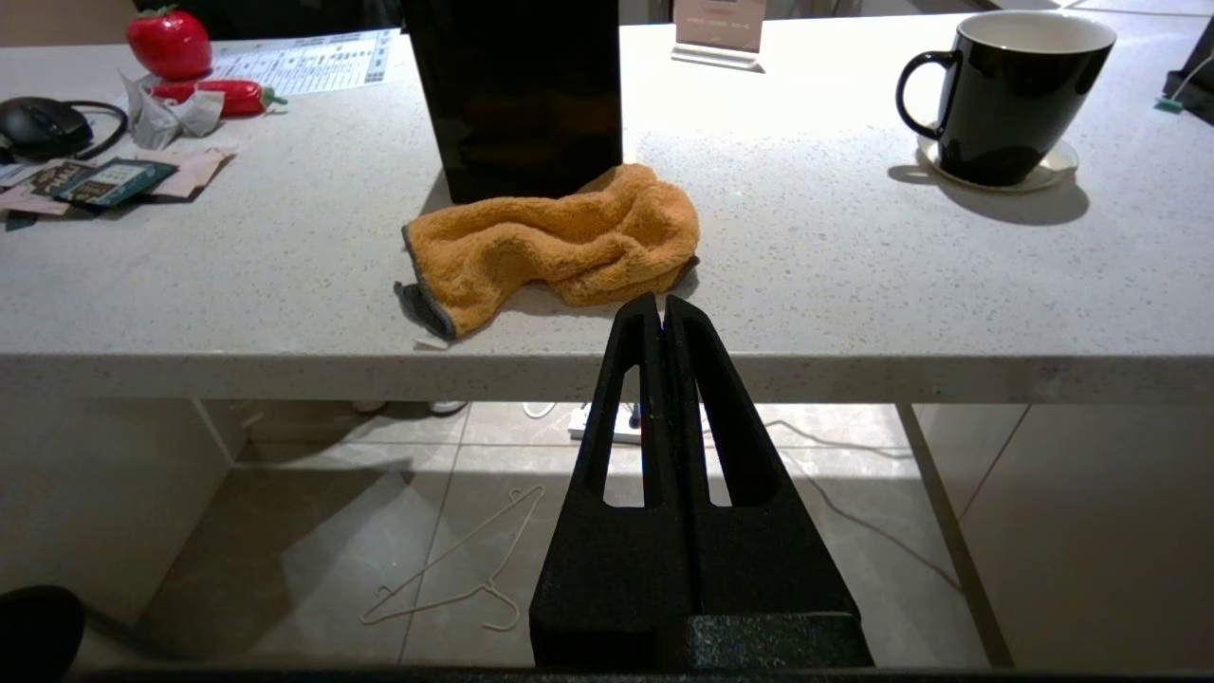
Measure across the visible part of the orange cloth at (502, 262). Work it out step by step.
True span ≈ 18.4 cm
Endpoints: (396, 288), (696, 215)
Span in pixels = √((696 - 396)² + (288 - 215)²) = 309 px
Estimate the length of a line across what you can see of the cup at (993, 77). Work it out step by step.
True span ≈ 9.3 cm
Endpoints: (952, 50), (1067, 126)
Span in pixels = √((1067 - 952)² + (126 - 50)²) = 138 px
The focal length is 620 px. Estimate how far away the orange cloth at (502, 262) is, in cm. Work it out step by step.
Depth = focal length · true span / span in pixels = 620 · 18.4 / 309 = 36.9 cm
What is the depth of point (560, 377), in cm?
33.7
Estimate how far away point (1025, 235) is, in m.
0.40
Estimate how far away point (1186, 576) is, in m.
0.66
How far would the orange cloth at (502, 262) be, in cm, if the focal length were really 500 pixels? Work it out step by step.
Depth = focal length · true span / span in pixels = 500 · 18.4 / 309 = 29.8 cm
